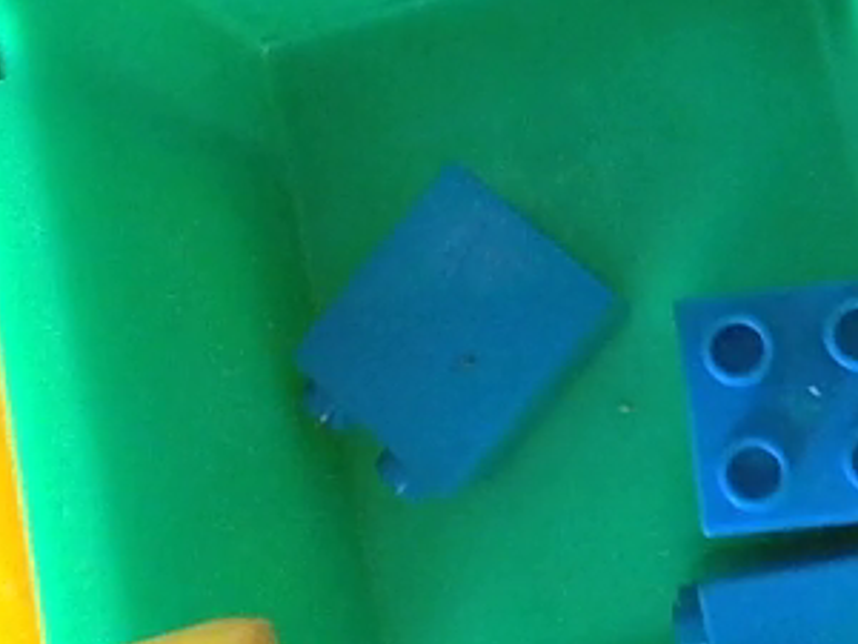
Measured from the blue lego located at (459,324), is the blue brick located at (790,639) up or down in the camera frame?
a) up b) down
=> b) down
In the photo, does the blue lego located at (459,324) lie right or left of the blue brick located at (790,639)?
a) right b) left
=> b) left
Given a 0.02 m finger opening, is the blue lego located at (459,324) too wide?
a) No b) Yes
=> b) Yes
